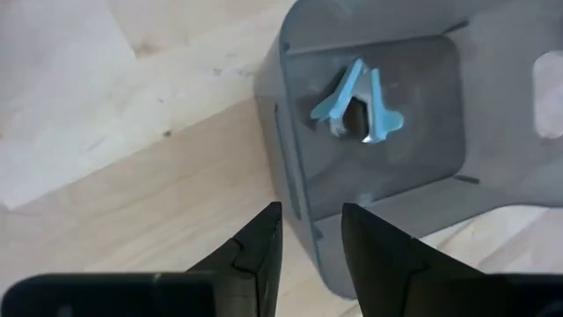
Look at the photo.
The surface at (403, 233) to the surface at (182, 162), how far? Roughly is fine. 6 inches
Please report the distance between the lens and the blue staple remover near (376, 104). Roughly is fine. 8 inches
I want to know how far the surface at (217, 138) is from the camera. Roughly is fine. 7 inches
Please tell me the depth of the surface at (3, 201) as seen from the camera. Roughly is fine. 6 inches
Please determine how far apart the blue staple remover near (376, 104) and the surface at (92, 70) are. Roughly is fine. 7 inches
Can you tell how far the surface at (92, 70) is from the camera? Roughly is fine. 6 inches
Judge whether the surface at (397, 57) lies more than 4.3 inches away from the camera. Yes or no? Yes
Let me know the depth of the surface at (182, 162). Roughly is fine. 7 inches
